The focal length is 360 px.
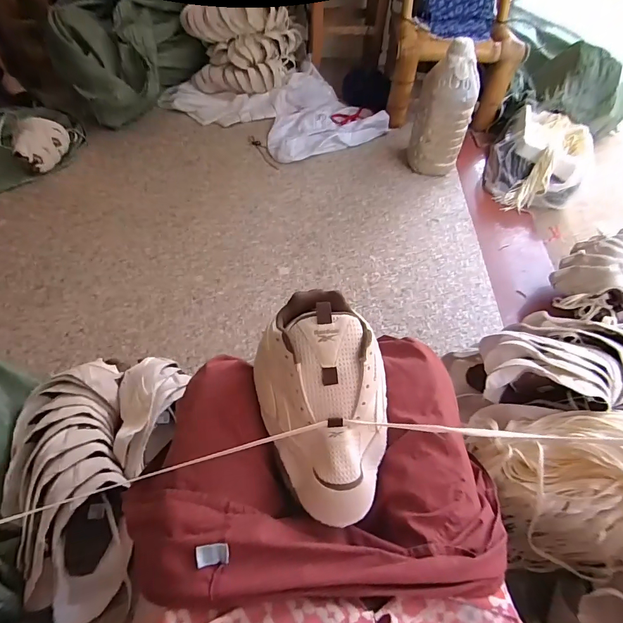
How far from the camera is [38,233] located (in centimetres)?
115.7

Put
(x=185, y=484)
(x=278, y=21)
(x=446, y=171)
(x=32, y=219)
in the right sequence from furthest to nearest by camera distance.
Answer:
(x=278, y=21)
(x=446, y=171)
(x=32, y=219)
(x=185, y=484)

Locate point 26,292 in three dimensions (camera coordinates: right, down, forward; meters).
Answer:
(-0.793, -0.054, 1.013)

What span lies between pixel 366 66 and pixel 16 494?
1901 millimetres

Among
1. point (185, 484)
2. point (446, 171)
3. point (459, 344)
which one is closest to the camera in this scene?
point (185, 484)

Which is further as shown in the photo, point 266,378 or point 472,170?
point 472,170

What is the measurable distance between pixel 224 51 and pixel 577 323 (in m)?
1.672

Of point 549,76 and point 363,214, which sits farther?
point 549,76

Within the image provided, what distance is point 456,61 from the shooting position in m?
1.137

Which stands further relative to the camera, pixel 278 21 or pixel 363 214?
pixel 278 21

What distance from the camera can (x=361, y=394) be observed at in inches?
14.65

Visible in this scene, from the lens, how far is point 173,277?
3.490 feet

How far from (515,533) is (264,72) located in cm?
182.3

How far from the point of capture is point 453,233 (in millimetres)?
1245

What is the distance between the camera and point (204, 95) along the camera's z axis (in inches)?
61.63

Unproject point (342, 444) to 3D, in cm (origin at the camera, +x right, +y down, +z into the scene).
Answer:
(3.1, 13.3, 36.3)

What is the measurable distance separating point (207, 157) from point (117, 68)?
18.94 inches

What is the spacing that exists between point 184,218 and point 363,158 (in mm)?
752

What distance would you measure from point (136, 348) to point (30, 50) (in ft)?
5.910

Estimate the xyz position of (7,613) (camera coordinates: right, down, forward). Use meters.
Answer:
(-0.473, 0.470, 0.567)

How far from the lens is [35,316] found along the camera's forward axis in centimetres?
97.7

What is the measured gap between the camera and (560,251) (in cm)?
127.1

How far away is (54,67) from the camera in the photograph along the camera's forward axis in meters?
1.794
